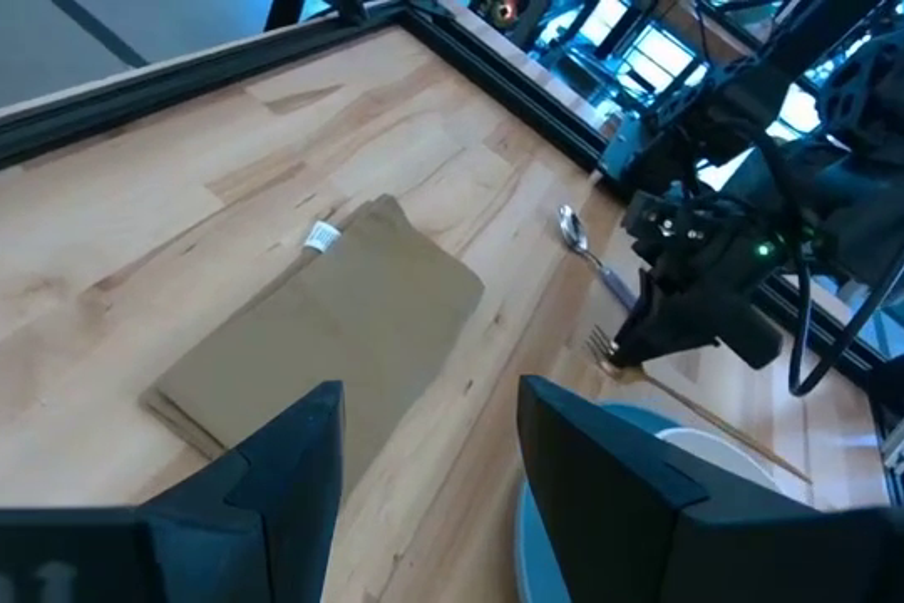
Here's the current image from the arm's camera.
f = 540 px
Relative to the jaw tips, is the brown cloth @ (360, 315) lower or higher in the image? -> higher
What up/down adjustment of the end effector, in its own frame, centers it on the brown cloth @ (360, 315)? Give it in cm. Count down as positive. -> +7.2
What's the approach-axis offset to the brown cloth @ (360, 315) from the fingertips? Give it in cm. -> 23.9
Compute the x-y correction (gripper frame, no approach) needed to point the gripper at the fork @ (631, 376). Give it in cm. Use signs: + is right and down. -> +20.7, +15.9
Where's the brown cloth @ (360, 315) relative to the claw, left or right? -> left
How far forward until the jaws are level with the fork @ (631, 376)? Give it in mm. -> 323
